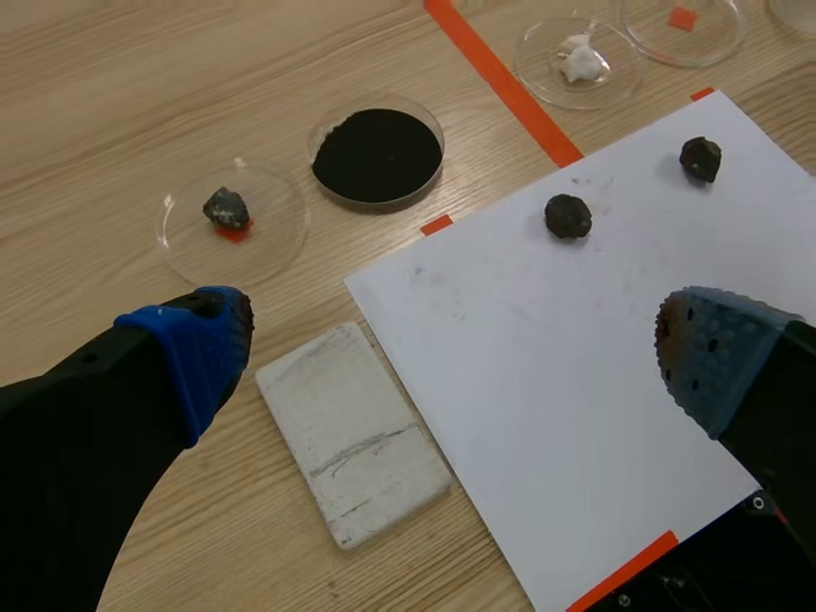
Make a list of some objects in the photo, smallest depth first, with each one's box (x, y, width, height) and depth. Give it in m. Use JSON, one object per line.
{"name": "white paper sheet", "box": [347, 93, 469, 518], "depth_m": 0.282}
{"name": "dark rock", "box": [546, 194, 46, 44], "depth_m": 0.293}
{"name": "dark rock", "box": [203, 187, 47, 42], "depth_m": 0.296}
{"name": "petri dish with black powder", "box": [156, 158, 151, 130], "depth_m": 0.302}
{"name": "dark rock", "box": [680, 136, 42, 48], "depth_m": 0.309}
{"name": "petri dish with black powder", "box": [309, 94, 135, 118], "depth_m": 0.329}
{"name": "white cotton piece", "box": [560, 45, 43, 38], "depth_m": 0.343}
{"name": "white cotton piece", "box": [561, 33, 29, 21], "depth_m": 0.353}
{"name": "clear glass dish", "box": [516, 17, 127, 93], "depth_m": 0.364}
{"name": "clear glass dish", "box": [620, 0, 127, 68], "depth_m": 0.372}

